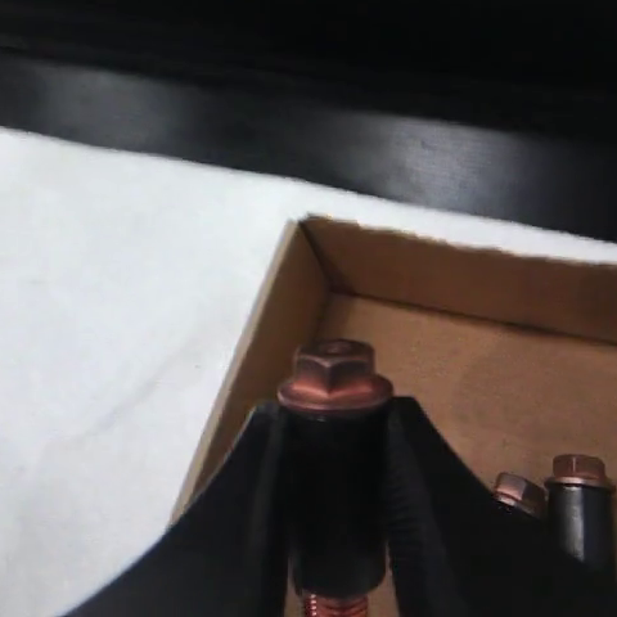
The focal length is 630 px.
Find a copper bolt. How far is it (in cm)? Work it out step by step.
Location: (513, 489)
Edges: (495, 482), (545, 504)
Apparent size = √((545 - 495)² + (504 - 482)²) = 55 px
Actual size ≈ 1.6 cm
Distance from the camera = focal length · actual size / apparent size = 630 · 1.6 / 55 = 18.3 cm
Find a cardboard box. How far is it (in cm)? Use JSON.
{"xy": [536, 359], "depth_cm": 22.4}
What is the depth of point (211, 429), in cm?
18.0
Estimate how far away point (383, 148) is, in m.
0.29
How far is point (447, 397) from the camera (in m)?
0.22
